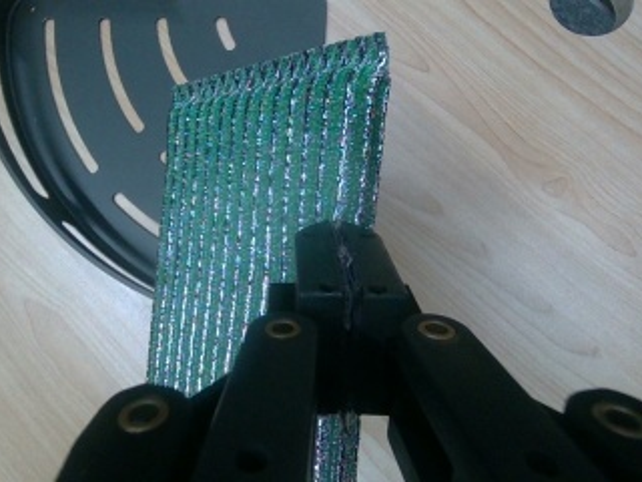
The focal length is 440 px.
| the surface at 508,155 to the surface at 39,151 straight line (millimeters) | 301 |
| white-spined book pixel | No white-spined book in view. |
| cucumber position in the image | Cucumber not visible. |
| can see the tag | False. |
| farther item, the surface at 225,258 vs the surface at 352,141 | surface at 225,258 |
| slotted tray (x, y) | 67,91 |
